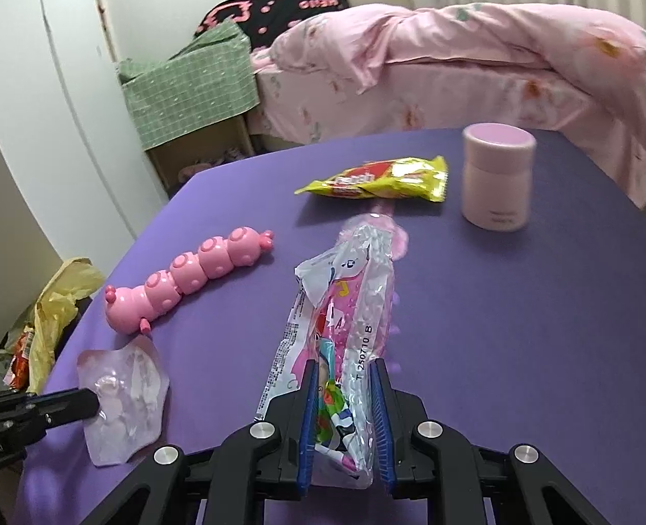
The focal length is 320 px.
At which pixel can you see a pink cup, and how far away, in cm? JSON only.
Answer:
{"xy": [497, 177], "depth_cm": 17.9}

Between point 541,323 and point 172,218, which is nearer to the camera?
point 541,323

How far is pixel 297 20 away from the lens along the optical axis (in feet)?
5.288

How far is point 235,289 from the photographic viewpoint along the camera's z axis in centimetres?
22.1

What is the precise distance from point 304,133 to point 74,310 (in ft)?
3.678

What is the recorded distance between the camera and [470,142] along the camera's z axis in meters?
0.181

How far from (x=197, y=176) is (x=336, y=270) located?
0.387 meters

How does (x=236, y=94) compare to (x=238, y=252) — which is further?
(x=236, y=94)

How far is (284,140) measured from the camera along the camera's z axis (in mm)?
1472

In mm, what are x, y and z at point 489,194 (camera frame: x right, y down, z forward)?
(111, -48, 190)

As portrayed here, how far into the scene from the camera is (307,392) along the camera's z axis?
93mm

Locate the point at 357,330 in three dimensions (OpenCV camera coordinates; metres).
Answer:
(0.013, 0.025, 0.117)

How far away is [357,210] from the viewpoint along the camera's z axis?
25.9cm

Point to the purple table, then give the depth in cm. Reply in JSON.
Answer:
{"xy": [549, 331], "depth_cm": 13.5}

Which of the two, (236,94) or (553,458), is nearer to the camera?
(553,458)

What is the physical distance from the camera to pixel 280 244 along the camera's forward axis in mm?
249

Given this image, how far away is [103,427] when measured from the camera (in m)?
0.145

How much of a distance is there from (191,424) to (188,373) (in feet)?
0.113

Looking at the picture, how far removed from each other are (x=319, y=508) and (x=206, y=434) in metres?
0.071
